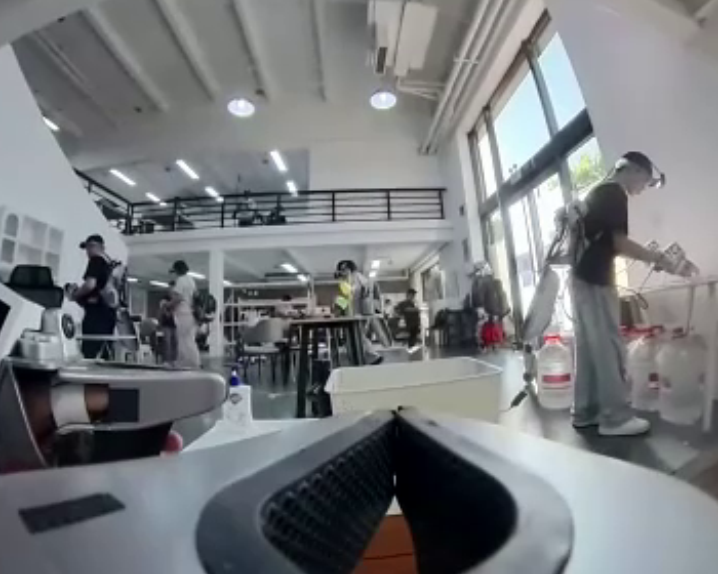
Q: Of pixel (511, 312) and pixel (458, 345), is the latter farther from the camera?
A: Yes
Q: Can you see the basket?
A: Yes
